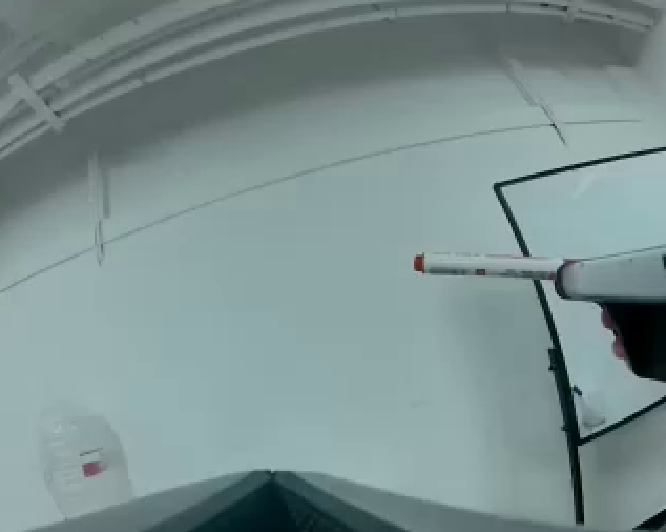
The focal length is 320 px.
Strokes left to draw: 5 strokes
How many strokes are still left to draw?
There are 5 strokes left to draw.
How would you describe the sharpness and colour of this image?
The image is rather soft and hazy, with a dull, greenish-grey tint.
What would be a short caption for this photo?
Gripped marker near a whiteboard
How far back from the lens is pixel [360, 430]? A rough figure will do. Tell me briefly.
108 cm.
Find the distance between the marker at pixel [492, 270] and the camera. A rough figure will do. Answer in a sentence.
The depth is 22 cm.
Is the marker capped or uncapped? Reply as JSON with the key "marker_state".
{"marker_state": "capped"}
